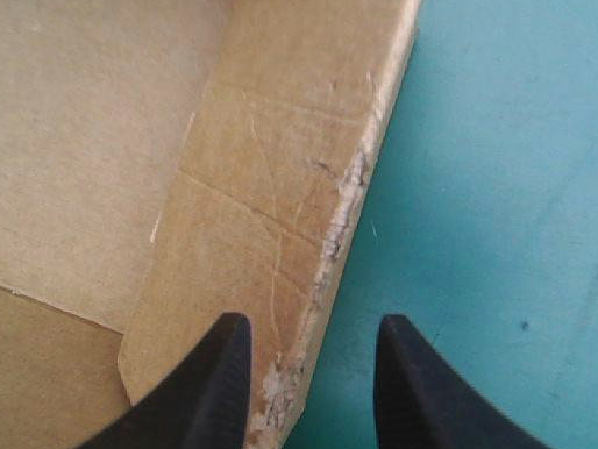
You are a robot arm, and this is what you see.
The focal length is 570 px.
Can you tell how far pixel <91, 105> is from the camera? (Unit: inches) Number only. 11
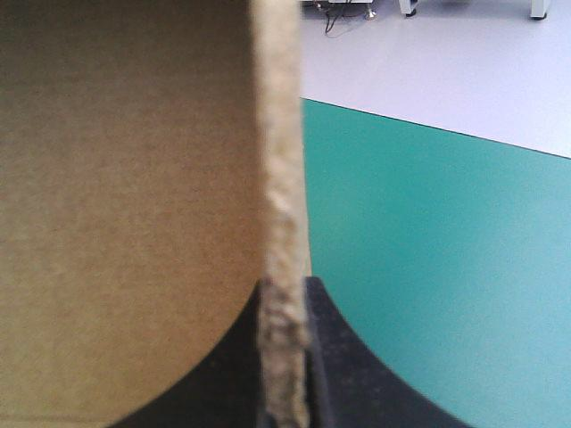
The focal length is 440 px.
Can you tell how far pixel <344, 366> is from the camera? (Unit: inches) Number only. 3
